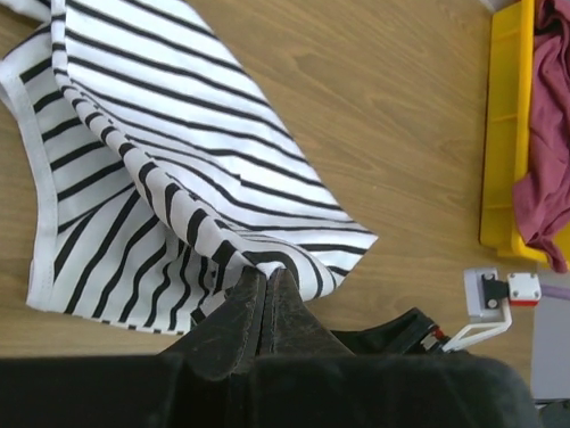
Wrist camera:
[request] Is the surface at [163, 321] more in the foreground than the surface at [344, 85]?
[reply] yes
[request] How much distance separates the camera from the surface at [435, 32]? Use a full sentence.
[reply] The depth of the surface at [435, 32] is 22.1 in.
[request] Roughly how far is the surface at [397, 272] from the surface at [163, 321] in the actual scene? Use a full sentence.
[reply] The direct distance between the surface at [397, 272] and the surface at [163, 321] works out to 10.9 in.
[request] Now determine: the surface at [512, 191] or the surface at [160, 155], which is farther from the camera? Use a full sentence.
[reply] Ranking the surface at [512, 191] and the surface at [160, 155] by depth, the farther comes out as the surface at [512, 191].
